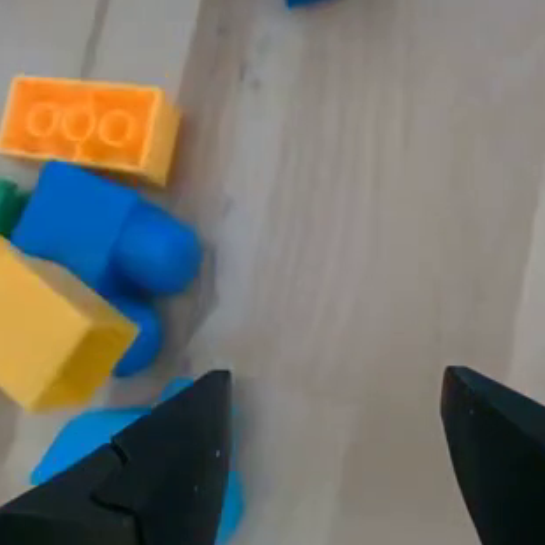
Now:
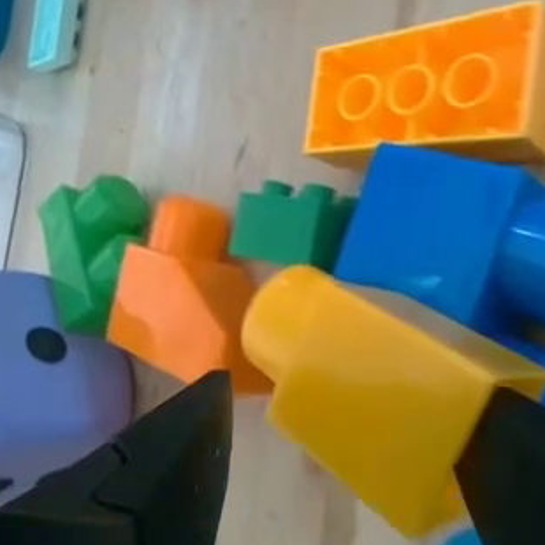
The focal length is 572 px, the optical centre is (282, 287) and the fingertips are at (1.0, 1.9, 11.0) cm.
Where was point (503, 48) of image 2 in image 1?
[137, 112]
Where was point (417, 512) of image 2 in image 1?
[35, 392]
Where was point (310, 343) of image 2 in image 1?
out of view
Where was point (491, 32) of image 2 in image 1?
[131, 100]
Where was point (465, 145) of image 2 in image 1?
[108, 170]
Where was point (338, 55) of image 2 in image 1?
[30, 85]
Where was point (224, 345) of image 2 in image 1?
out of view
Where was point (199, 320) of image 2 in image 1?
out of view
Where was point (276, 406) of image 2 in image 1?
out of view
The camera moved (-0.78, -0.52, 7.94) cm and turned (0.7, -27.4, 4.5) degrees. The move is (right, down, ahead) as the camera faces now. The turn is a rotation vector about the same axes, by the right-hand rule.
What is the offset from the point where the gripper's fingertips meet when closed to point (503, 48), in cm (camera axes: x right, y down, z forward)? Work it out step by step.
Same point in image 1: (137, 112)
Lens distortion: small
With the camera's turn undone = (137, 112) rotated by (-0.7, 27.4, -4.5) degrees = (403, 122)
Shift in x = 403 − 503 = -100 px
Pixels from centre = 403 − 282 = 121 px
Depth = (focal length × move right − pixels from centre × move ahead) ÷ shift = (572 × (-0.78) − 121 × 7.94) ÷ (-100) = (-446.16 − 960.74) ÷ (-100) = -1406.9 ÷ (-100) = 14.1 cm
Right of the camera = (x − centre x) × depth ÷ focal length = (503 − 282) × 14.1 ÷ 572 = 5.4 cm
Down from the camera = (y − centre y) × depth ÷ focal length = (48 − 287) × 14.1 ÷ 572 = -5.9 cm
Offset = (right, down, depth) − fingertips = (5.4, -5.9, 14.1) − (1.0, 1.9, 11.0) = (4.4, -7.8, 3.1) cm
Is that point where the fingertips would close? no
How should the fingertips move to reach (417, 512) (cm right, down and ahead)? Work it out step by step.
Same point in image 1: (35, 392)
Lens distortion: small
With the camera's turn undone = (35, 392) rotated by (-0.7, 27.4, -4.5) degrees = (330, 398)
Shift in y = 398 − 512 = -114 px
Pixels from centre = 398 − 287 = 111 px
Depth = (focal length × move down − pixels from centre × move ahead) ÷ shift = (572 × (-0.52) − 111 × 7.94) ÷ (-114) = (-297.44 − 881.34) ÷ (-114) = -1178.78 ÷ (-114) = 10.3 cm
Right of the camera = (x − centre x) × depth ÷ focal length = (417 − 282) × 10.3 ÷ 572 = 2.4 cm
Down from the camera = (y − centre y) × depth ÷ focal length = (512 − 287) × 10.3 ÷ 572 = 4.1 cm
Offset = (right, down, depth) − fingertips = (2.4, 4.1, 10.3) − (1.0, 1.9, 11.0) = (1.4, 2.2, -0.7) cm
Is that point where the fingertips would close? no
